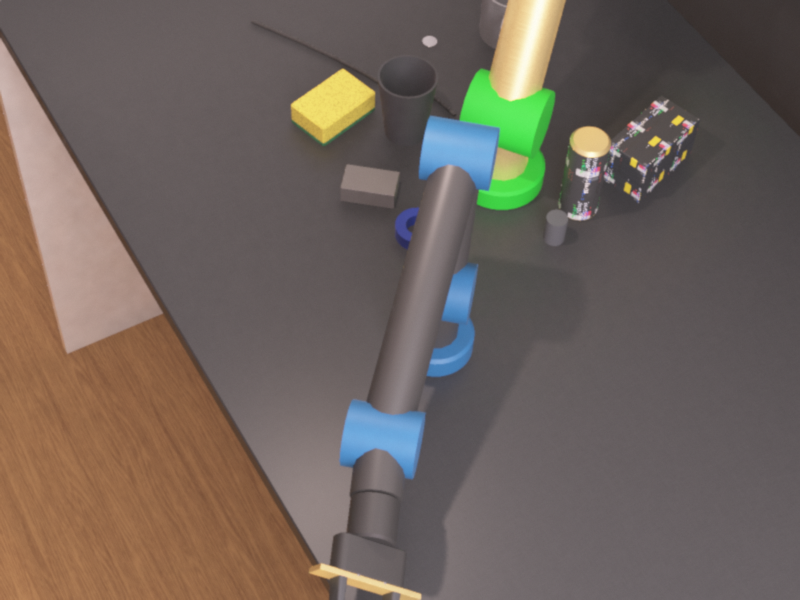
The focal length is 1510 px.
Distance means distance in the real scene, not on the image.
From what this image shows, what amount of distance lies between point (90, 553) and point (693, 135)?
4.387 ft

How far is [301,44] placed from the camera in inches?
86.89

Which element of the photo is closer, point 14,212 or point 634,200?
point 634,200

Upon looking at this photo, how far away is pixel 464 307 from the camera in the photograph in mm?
1763

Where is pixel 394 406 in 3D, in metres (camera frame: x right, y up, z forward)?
(-0.006, -0.116, 1.645)

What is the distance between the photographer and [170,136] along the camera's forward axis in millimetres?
2092

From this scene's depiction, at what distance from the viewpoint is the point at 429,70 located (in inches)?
80.62

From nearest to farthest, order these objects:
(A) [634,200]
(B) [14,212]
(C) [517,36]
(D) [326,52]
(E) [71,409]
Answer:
(C) [517,36] → (A) [634,200] → (D) [326,52] → (E) [71,409] → (B) [14,212]

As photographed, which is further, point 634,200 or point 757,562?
point 634,200

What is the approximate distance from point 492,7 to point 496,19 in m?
0.020

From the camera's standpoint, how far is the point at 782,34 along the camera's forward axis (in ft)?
7.530

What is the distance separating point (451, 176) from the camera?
67.12 inches

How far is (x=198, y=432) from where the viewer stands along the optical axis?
2.861 m

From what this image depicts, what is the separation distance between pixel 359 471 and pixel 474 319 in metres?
0.364

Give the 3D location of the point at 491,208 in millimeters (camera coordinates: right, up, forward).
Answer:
(123, 123, 2027)

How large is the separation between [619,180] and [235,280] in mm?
537

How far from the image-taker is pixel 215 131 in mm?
2100
